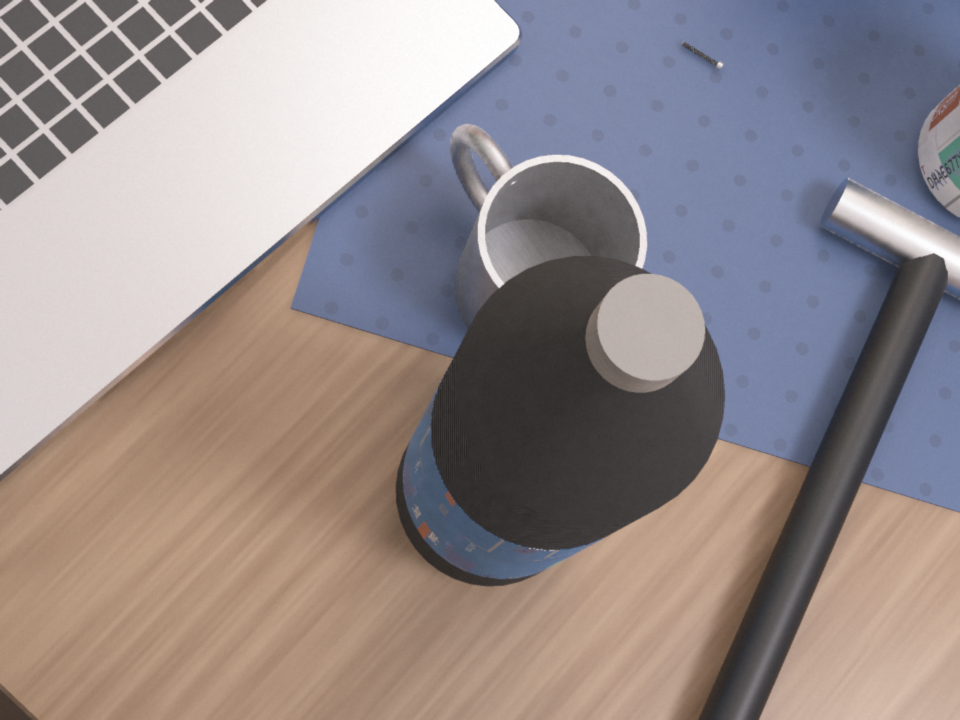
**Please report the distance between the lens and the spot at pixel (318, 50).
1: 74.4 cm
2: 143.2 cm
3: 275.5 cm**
1

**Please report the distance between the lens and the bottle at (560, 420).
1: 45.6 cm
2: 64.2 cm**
1

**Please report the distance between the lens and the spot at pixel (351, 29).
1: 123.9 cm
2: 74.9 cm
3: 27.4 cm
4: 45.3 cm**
2

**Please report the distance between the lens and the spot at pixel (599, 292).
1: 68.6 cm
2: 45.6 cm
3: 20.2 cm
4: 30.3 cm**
2

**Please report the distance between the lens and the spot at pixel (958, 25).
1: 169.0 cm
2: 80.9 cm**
2

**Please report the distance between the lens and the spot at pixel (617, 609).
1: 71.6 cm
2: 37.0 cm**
1

